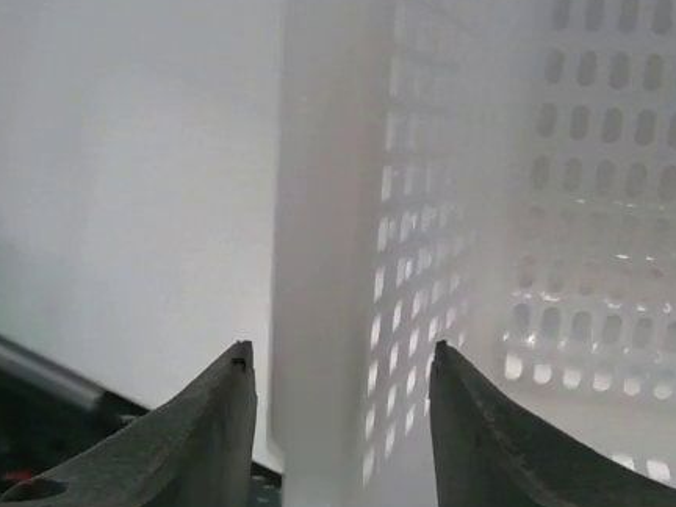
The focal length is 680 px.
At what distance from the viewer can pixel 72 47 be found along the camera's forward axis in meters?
0.27

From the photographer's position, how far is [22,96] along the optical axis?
28.3 centimetres

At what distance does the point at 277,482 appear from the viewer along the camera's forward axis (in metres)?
0.28

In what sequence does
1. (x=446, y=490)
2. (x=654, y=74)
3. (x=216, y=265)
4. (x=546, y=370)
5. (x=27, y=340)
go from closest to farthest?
(x=446, y=490)
(x=654, y=74)
(x=546, y=370)
(x=216, y=265)
(x=27, y=340)

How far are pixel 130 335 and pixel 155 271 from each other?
32 millimetres

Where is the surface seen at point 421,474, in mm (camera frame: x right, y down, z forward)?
(32, 84, 253)

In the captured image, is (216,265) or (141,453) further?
(216,265)

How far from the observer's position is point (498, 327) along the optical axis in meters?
0.24

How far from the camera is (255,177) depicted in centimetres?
25.9

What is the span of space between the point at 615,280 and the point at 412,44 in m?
0.11

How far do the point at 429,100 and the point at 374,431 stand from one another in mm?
121

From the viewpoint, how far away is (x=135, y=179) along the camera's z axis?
27.5 centimetres

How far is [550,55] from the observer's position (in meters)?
0.22

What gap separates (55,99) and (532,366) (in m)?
0.22

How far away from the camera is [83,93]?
0.28 m

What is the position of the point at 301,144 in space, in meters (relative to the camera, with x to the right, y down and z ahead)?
(-0.013, -0.040, 0.251)

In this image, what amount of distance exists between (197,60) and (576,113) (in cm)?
13.9

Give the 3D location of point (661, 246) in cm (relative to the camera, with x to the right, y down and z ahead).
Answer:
(10.8, -0.2, 22.2)

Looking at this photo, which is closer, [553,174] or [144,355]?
[553,174]

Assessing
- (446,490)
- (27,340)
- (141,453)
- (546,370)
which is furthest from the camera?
(27,340)

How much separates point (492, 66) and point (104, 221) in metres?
0.17

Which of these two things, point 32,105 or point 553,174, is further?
point 32,105

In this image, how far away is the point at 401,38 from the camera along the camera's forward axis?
0.23 m
